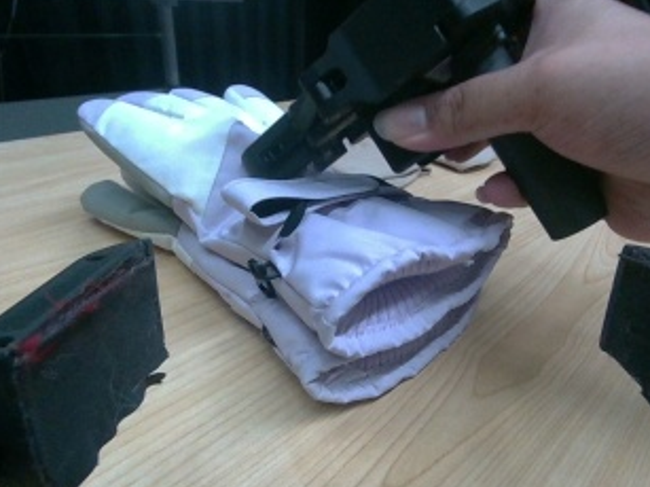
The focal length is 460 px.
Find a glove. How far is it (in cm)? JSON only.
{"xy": [350, 263], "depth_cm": 16.2}
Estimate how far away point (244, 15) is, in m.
1.654
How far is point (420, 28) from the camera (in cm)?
15.2
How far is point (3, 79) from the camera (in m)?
1.419
